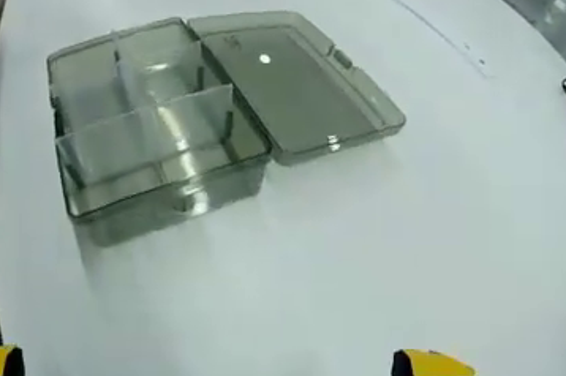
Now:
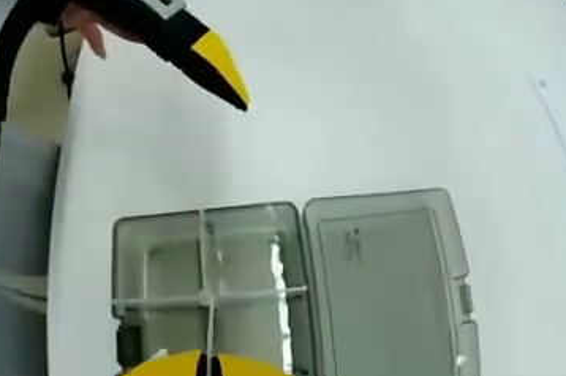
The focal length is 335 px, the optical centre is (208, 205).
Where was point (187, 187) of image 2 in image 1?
hidden
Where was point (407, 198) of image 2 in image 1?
[267, 20]
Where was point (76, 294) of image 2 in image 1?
[12, 155]
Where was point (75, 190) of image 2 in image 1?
[5, 93]
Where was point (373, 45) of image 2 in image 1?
out of view
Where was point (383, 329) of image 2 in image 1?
[283, 83]
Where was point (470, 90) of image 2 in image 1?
out of view
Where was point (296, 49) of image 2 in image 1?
out of view
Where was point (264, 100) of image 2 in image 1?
[148, 11]
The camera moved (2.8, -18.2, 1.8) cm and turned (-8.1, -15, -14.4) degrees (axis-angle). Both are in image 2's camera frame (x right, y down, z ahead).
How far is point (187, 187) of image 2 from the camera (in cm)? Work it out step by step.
Match in image 1: hidden, so can't triangulate
Depth ≈ 27.0 cm
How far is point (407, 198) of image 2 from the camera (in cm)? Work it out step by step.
Match in image 1: (267, 20)
Lens distortion: too large to triangulate
Depth ≈ 21.1 cm
